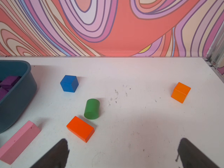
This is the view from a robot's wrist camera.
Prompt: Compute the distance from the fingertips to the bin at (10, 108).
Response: 10.3 inches.

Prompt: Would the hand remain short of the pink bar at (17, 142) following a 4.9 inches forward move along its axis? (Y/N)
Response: N.

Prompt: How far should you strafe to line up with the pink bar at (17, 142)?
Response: 7.1 inches to the left.

